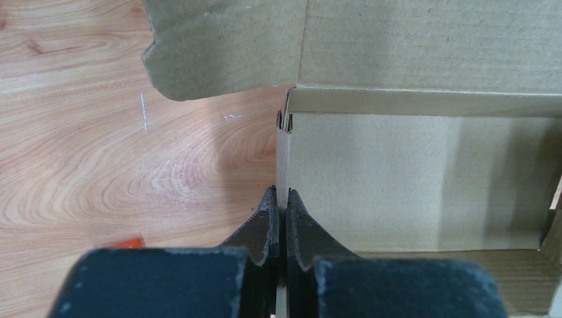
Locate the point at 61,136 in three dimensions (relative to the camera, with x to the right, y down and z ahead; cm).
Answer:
(-13.3, -1.5, 16.8)

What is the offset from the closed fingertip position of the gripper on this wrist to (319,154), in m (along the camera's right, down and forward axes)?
(0.020, -0.021, 0.016)

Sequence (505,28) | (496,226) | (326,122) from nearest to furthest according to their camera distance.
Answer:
(505,28) < (326,122) < (496,226)

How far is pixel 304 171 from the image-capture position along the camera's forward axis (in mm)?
167

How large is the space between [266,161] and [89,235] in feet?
0.389

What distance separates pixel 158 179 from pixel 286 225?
0.116 meters

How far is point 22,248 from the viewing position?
0.555 ft

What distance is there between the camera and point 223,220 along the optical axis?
7.51 inches

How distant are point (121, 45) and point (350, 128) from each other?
0.474 ft

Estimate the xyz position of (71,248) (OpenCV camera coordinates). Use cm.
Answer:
(-13.2, 5.4, 17.4)

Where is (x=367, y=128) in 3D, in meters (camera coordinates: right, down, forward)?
(0.047, -0.019, 0.165)

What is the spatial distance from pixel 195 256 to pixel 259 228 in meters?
0.060

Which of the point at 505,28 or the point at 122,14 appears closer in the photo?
the point at 505,28

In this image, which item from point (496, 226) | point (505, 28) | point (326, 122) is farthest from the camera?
point (496, 226)

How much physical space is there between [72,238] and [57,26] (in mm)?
126

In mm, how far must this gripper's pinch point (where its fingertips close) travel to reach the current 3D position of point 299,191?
23

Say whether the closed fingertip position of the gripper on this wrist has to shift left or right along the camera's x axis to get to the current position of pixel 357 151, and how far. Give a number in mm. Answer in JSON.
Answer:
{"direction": "right", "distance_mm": 43}

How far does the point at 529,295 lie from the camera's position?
6.25 inches

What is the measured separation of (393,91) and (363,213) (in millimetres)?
87

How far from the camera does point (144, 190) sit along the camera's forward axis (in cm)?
18.0

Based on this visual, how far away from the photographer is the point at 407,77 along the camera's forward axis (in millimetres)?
110

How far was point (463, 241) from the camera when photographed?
18.6 centimetres

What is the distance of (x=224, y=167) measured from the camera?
188 mm

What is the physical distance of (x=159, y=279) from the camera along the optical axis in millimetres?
32

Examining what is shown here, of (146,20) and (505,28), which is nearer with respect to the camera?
(505,28)

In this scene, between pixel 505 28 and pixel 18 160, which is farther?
pixel 18 160

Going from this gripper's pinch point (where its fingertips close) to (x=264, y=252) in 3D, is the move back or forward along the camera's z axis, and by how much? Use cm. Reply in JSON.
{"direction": "back", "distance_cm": 7.6}
